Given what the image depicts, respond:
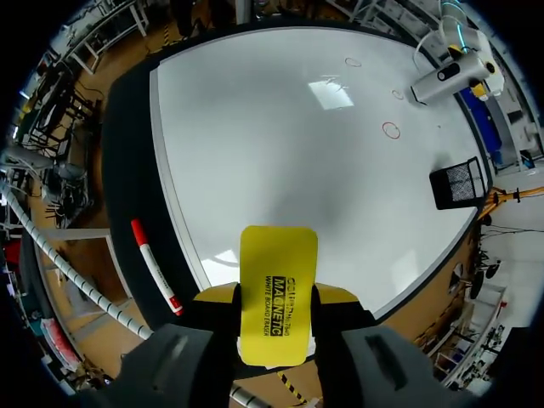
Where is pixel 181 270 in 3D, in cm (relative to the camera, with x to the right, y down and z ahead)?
(-12.3, 8.1, 19.8)

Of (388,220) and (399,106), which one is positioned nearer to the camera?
(388,220)

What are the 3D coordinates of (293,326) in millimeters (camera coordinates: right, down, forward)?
(12, 81, 103)

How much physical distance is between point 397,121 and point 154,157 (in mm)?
403

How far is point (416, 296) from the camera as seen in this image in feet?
0.75

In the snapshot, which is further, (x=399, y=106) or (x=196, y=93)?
(x=399, y=106)

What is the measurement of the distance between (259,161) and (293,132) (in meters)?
0.06

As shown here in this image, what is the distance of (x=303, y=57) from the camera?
23.6 centimetres

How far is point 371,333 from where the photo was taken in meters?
0.05

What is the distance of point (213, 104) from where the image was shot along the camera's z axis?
8.44 inches

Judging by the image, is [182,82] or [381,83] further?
[381,83]

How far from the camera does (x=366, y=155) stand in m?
0.23

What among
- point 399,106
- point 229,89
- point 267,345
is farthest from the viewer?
point 399,106

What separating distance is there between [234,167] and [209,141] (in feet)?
0.17

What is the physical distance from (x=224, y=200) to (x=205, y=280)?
0.341 ft

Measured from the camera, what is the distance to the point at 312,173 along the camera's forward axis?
217mm

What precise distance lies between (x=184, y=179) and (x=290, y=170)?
13.4cm

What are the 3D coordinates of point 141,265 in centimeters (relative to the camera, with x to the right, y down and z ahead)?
(-19.4, 8.3, 19.4)

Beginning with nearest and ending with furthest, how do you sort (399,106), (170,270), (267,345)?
(267,345) < (170,270) < (399,106)

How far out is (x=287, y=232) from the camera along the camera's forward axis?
113 mm

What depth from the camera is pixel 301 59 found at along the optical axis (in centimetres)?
23.5

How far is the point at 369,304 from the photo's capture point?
0.21 metres

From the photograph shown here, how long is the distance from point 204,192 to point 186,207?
30mm
